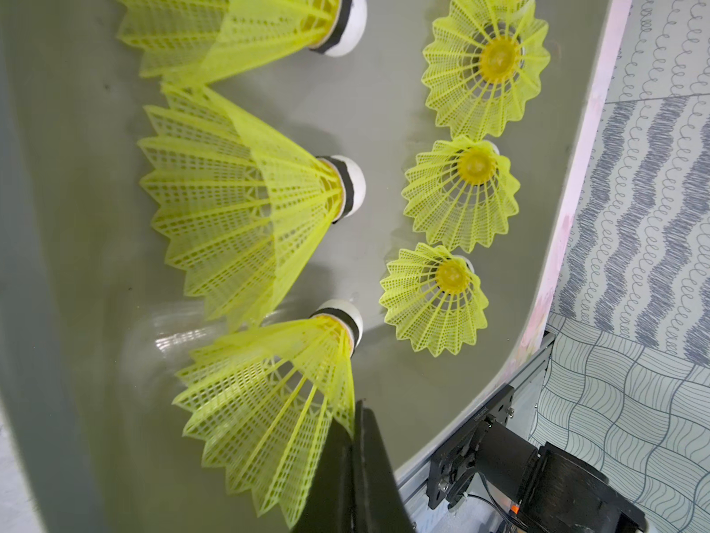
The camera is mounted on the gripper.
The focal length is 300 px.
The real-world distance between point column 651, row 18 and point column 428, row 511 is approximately 71 cm.
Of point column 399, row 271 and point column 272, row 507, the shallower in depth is point column 272, row 507.
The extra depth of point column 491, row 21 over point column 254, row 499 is 6 cm.
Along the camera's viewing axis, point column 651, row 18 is 44 cm out.
